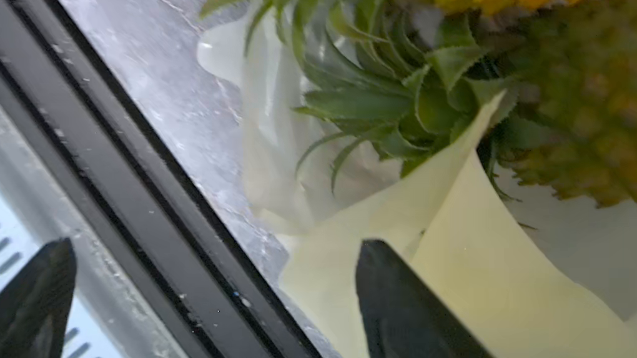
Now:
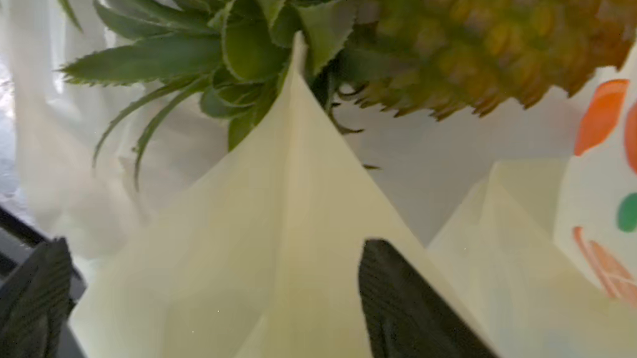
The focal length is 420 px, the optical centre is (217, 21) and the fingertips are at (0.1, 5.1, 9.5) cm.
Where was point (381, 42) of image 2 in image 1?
[542, 119]
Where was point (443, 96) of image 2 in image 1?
[601, 176]
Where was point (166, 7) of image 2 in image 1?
[360, 69]
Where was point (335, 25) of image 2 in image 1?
[501, 98]
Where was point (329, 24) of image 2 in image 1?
[496, 96]
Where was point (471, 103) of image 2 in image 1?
[630, 190]
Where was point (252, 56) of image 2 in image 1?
[430, 113]
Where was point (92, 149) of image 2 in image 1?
[291, 167]
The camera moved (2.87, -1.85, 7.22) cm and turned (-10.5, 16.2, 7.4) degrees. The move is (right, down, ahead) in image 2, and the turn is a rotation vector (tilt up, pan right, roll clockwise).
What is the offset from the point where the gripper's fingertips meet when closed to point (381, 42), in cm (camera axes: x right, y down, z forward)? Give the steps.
Same point in image 1: (542, 119)
Lens distortion: small, but non-square pixels can throw off triangulation
Depth ≈ 14.5 cm
Right of the camera = (x − centre x) × depth / focal length = (381 − 217) × 14.5 / 420 = 5.7 cm
Down from the camera = (y − centre y) × depth / focal length = (42 − 21) × 14.5 / 420 = 0.7 cm
Offset = (right, down, depth) − fingertips = (5.7, 0.7, 14.5) − (0.1, 5.1, 9.5) = (5.6, -4.4, 5.0) cm
Would the fingertips close on that exact spot? no
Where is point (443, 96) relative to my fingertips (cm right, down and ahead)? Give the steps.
Same point in image 1: (601, 176)
Lens distortion: small, but non-square pixels can throw off triangulation
Depth ≈ 15.3 cm
Right of the camera = (x − centre x) × depth / focal length = (443 − 217) × 15.3 / 420 = 8.2 cm
Down from the camera = (y − centre y) × depth / focal length = (96 − 21) × 15.3 / 420 = 2.7 cm
Offset = (right, down, depth) − fingertips = (8.2, 2.7, 15.3) − (0.1, 5.1, 9.5) = (8.1, -2.4, 5.8) cm
Would the fingertips close on that exact spot? no
